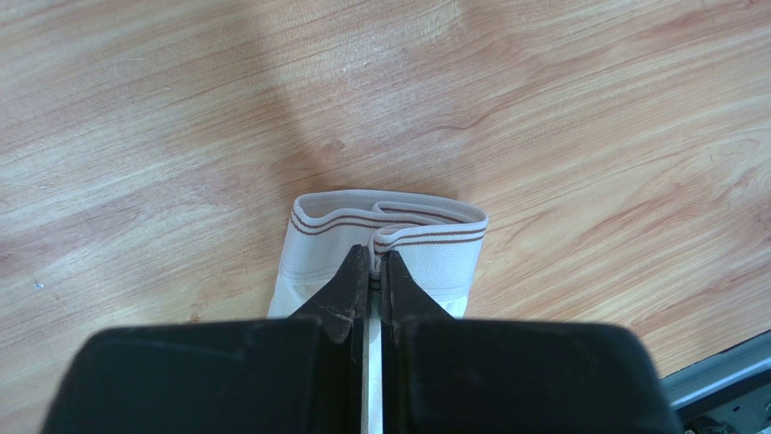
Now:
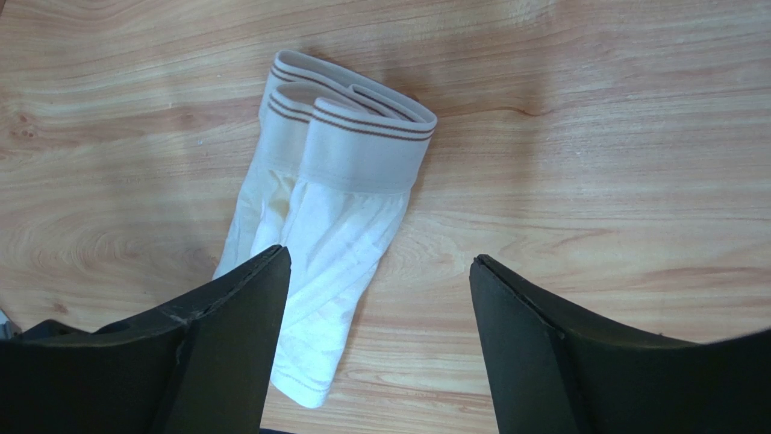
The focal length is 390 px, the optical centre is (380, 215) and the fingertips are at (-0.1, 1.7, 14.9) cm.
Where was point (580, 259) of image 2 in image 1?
[530, 245]
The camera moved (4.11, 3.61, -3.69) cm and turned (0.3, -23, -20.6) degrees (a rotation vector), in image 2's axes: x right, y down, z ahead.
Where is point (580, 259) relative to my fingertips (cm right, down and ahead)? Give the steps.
Same point in image 1: (530, 245)
Lens distortion: small
Without the rotation = (530, 245) rotated by (-0.3, 23, 20.6) degrees = (723, 355)
Shift in x = 723 - 580 = 143 px
Pixels from centre = 723 - 380 = 343 px
Depth = (focal length * move right - pixels from centre * move ahead) / shift = (390 * 4.11 - 343 * (-3.69)) / 143 = (1602.9 - (-1265.67)) / 143 = 2868.57 / 143 = 20.1 cm
Right of the camera = (x - centre x) * depth / focal length = (580 - 380) * 20.1 / 390 = 10.3 cm
Down from the camera = (y - centre y) * depth / focal length = (259 - 215) * 20.1 / 390 = 2.3 cm
Offset = (right, down, depth) - fingertips = (10.3, 2.3, 20.1) - (-0.1, 1.7, 14.9) = (10.4, 0.6, 5.2) cm
Is that point where the fingertips would close? no
